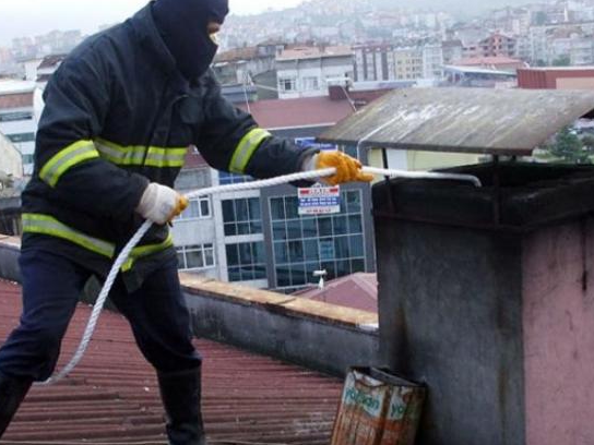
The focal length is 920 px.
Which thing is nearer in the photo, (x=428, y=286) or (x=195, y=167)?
(x=428, y=286)

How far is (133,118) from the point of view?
265cm

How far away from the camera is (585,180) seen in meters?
2.63

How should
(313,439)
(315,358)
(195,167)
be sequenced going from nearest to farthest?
(313,439) < (315,358) < (195,167)

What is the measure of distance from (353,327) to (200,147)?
1408mm

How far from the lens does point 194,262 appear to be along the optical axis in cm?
2406

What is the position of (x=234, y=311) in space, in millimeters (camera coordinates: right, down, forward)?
(-334, 474, 4884)

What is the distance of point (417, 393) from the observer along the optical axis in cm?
284

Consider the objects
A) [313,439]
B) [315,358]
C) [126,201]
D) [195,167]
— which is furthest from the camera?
[195,167]

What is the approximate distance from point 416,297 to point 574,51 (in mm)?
49782

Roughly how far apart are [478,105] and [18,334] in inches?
59.0

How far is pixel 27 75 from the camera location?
51970 millimetres

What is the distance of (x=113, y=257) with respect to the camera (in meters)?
2.73

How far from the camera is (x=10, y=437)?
118 inches

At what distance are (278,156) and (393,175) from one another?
399 millimetres

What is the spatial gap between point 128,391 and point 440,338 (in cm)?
156

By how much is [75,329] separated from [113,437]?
200 centimetres

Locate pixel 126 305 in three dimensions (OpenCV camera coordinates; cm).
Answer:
(-53, 26, 285)

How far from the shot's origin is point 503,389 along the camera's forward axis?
8.48 ft

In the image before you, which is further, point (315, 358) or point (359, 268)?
point (359, 268)

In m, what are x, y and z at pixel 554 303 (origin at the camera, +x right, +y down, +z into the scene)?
(0.71, 0.23, 2.56)

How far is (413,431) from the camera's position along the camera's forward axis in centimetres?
287

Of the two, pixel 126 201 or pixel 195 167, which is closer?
pixel 126 201
